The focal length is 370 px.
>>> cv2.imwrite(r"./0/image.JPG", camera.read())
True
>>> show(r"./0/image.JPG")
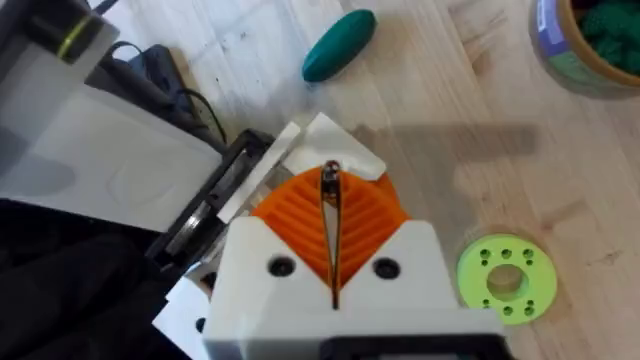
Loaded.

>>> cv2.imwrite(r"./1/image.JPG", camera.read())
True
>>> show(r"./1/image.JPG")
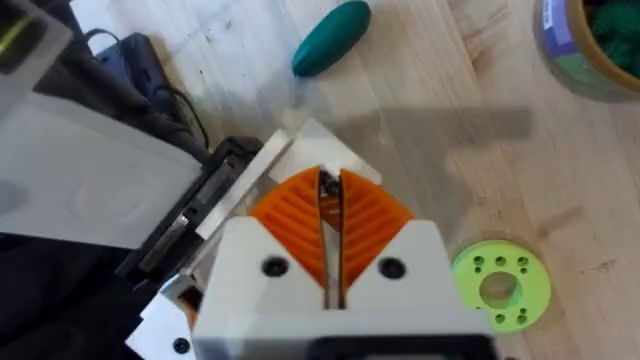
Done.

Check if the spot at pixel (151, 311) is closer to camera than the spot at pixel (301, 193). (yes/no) No
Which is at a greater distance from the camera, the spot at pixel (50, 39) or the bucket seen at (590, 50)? The bucket seen at (590, 50)
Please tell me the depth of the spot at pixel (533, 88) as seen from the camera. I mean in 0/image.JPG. Roughly 35.3 cm
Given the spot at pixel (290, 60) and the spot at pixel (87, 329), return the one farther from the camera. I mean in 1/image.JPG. The spot at pixel (87, 329)
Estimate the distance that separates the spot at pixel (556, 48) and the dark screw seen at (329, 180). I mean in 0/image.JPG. Roughly 25.1 cm
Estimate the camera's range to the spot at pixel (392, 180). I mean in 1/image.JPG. Roughly 36.9 cm
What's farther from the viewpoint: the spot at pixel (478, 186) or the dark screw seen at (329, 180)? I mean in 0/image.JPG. The spot at pixel (478, 186)
